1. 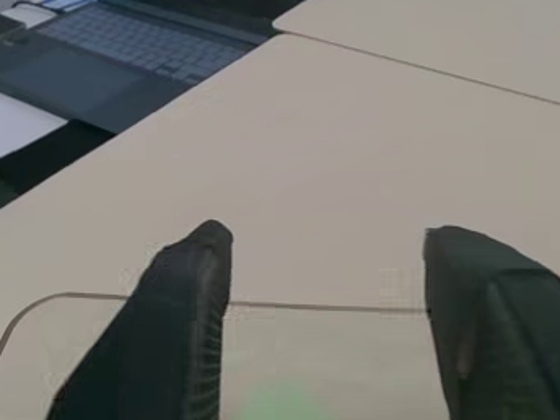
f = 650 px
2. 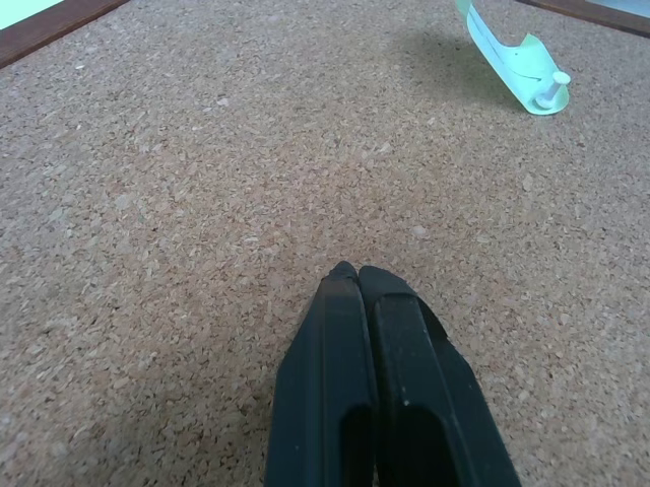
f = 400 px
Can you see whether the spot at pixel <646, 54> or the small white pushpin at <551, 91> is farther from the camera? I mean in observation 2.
It's the spot at pixel <646, 54>.
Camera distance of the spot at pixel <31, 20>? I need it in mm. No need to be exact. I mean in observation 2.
Its depth is about 161 mm.
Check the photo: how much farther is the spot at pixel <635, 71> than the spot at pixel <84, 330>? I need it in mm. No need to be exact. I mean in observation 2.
My estimate is 89 mm.
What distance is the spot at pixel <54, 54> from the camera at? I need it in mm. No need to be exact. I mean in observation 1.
713 mm, roughly.
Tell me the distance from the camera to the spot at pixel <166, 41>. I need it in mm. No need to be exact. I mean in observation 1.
I'd say 742 mm.
